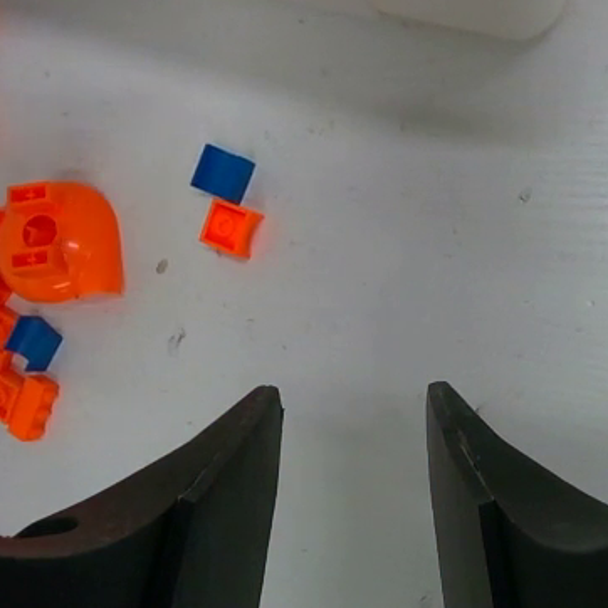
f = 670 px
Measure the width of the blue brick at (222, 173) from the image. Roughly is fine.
About 2 centimetres, judging by the image.
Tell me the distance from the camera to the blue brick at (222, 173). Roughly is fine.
It's about 22 centimetres away.
